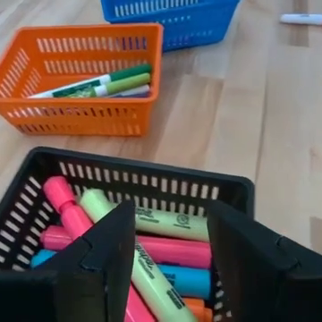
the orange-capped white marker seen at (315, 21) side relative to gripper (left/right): Right.
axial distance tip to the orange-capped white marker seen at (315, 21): 31cm.
